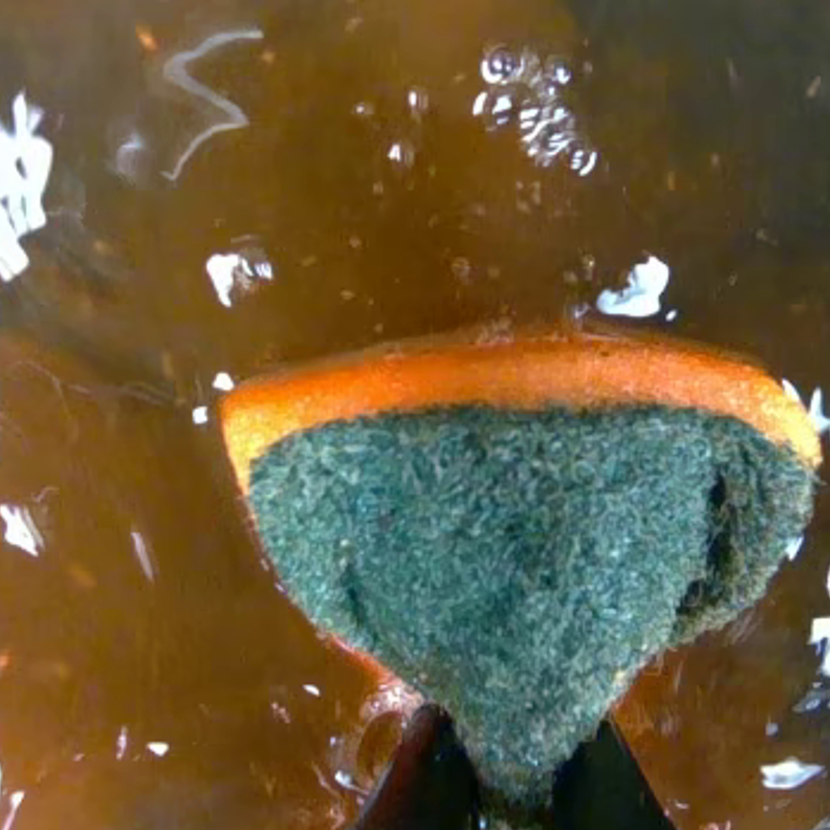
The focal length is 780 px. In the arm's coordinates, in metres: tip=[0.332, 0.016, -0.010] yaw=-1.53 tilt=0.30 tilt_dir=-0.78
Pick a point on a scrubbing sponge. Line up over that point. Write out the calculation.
Scrubbing sponge: pixel (533, 514)
Spot straight below the gripper: (509, 699)
Error right in the image: about -0.002 m
Error up in the image: about 0.031 m
Image right, in the arm's axes = (cos(yaw), sin(yaw)) = (cos(-1.53), sin(-1.53)) = (0.041, -0.999)
Image up, in the arm's axes = (-sin(yaw), cos(yaw)) = (0.999, 0.041)
Move = error right * image right + error up * image up = -0.002 * (0.041, -0.999) + 0.031 * (0.999, 0.041) = (0.031, 0.003) m
Goal = tip + move = (0.332, 0.016) + (0.031, 0.003) = (0.363, 0.019) m
Distance to move = sqrt(0.031^2 + 0.003^2) = 0.031 m
Lined up before the move (within 0.02 m)? 0.031 >= 0.02, so no
